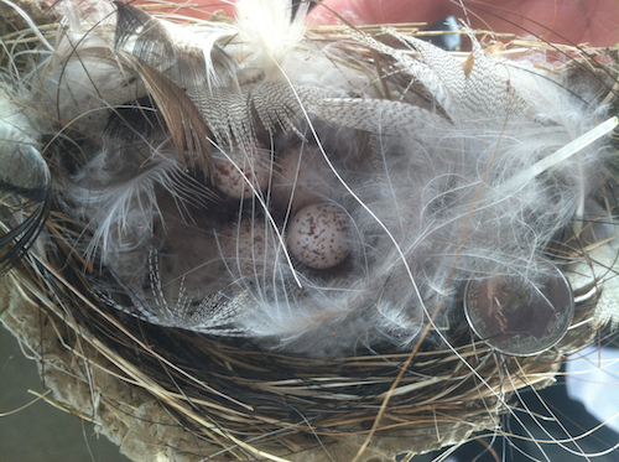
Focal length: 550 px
width of the white egg with brown spots at [320, 235], in m? Number only.
0.014

How far off is the white egg with brown spots at [320, 235] from whoever took this picture, in m? Number only.
0.122

